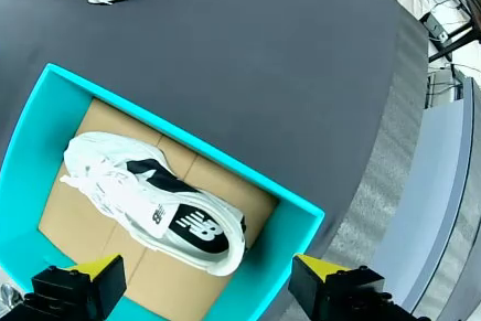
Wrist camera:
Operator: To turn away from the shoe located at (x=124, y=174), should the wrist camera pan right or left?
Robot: Right
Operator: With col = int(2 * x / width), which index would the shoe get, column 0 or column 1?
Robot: Column 0
